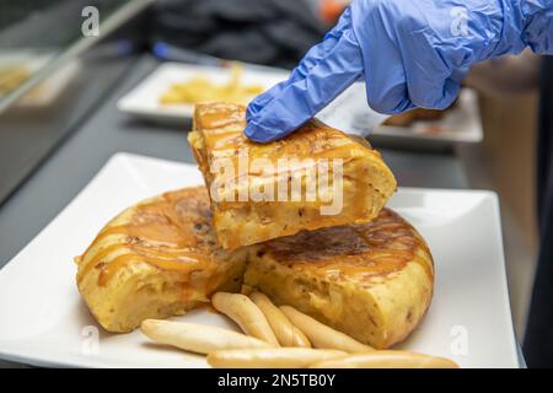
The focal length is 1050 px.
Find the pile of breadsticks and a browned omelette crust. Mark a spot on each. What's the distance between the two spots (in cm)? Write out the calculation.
Pile of breadsticks: at (277, 339), depth: about 55.1 cm
Browned omelette crust: at (283, 268), depth: about 58.2 cm
Difference across the image: about 3.5 cm
Depth difference = 58.2 - 55.1 = 3.1 cm
Total distance = sqrt(difference across the image^2 + depth difference^2) = sqrt(3.5^2 + 3.1^2) = 4.7 cm
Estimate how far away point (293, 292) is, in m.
0.583
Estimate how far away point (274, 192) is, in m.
0.560
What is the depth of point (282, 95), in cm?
58.5
